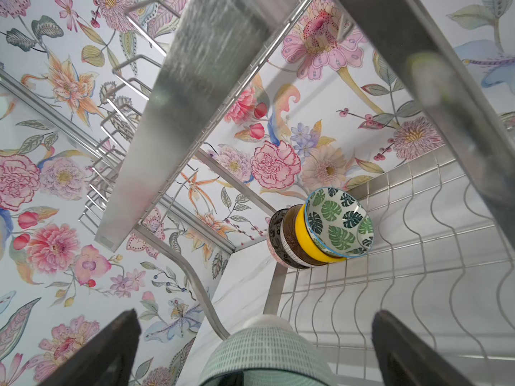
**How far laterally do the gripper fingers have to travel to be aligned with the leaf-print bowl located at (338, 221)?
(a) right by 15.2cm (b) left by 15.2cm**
a

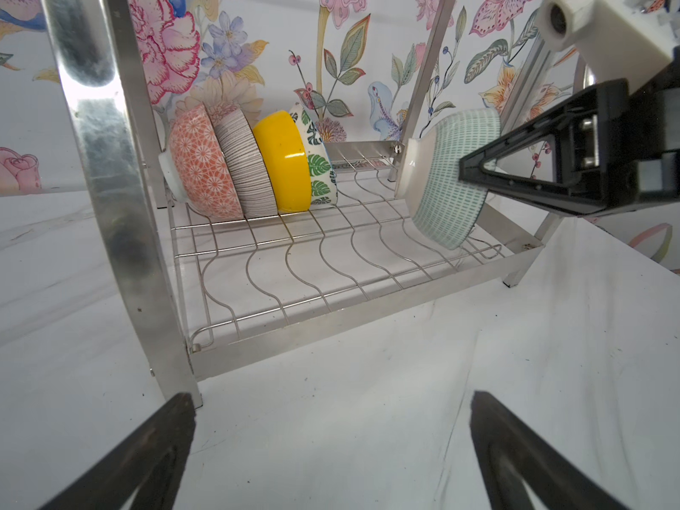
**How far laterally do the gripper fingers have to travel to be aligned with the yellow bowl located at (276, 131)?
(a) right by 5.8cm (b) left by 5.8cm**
b

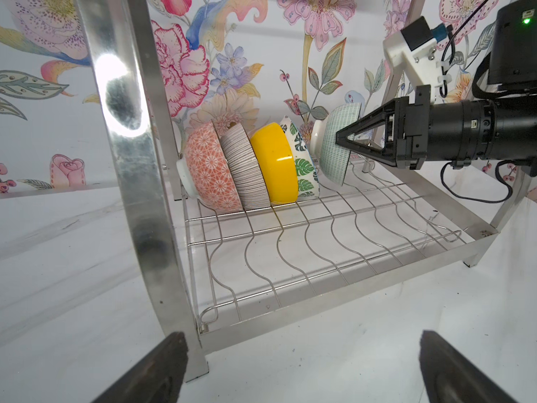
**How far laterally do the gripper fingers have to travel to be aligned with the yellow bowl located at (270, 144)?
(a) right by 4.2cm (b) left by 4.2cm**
b

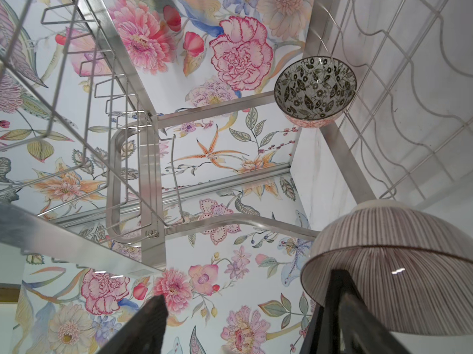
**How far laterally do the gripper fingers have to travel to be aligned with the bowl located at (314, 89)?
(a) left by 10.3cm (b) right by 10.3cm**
b

